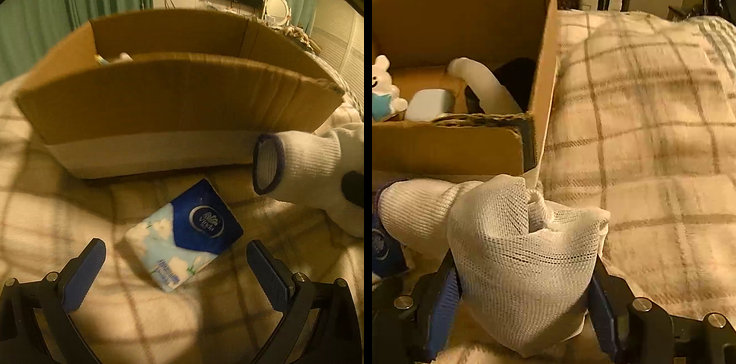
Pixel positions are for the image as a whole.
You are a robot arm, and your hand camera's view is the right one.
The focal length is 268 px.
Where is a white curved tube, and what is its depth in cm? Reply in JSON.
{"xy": [484, 82], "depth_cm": 19.5}
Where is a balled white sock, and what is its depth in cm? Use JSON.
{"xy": [523, 260], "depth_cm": 8.8}
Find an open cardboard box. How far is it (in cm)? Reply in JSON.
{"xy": [419, 148], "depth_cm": 13.5}
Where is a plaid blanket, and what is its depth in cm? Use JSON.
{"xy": [674, 134], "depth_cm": 18.3}
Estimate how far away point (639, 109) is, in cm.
20.9
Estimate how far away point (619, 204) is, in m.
0.166
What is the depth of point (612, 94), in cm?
22.6
